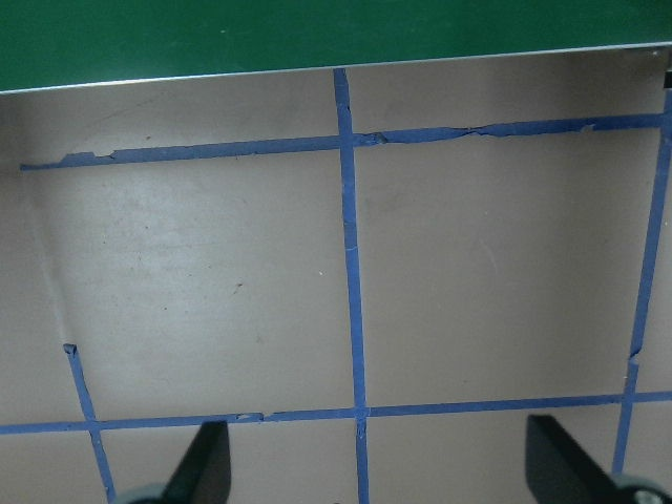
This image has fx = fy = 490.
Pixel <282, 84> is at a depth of 35.4 centimetres.
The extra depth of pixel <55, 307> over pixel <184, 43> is 13.3 centimetres.
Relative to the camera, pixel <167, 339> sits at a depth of 42.1 centimetres.
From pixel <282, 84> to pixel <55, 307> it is 26.8 centimetres.
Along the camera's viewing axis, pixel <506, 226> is 38.7 centimetres out.
